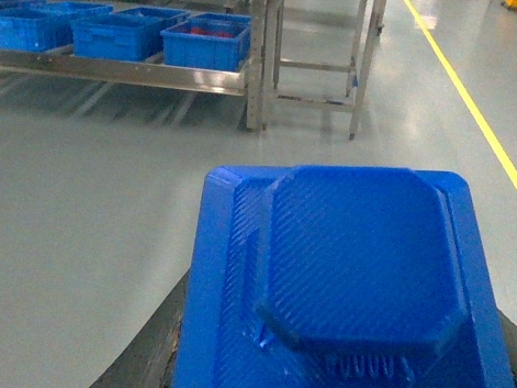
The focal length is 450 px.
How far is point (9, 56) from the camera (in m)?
2.04
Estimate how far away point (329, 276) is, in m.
0.06
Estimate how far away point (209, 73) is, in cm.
202.0
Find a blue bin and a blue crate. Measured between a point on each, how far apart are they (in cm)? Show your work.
Blue bin: pixel (328, 316), depth ≈ 6.1 cm
Blue crate: pixel (211, 52), depth ≈ 200.5 cm
Gap in the image plane ≈ 65.6 cm
Depth gap = 200.5 - 6.1 = 194.4 cm
Distance = sqrt(gap in the image plane^2 + depth gap^2) = sqrt(65.6^2 + 194.4^2) = 205.2 cm
